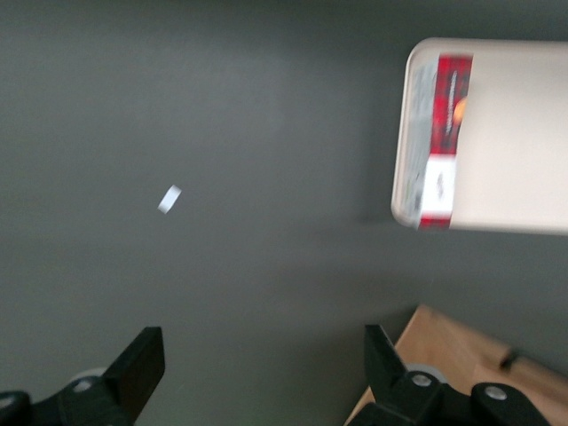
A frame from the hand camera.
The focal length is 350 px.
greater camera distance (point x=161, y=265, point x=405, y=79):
Point x=161, y=265
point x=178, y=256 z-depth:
0.578 m
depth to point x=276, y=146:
0.532 m
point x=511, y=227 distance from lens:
0.543 m
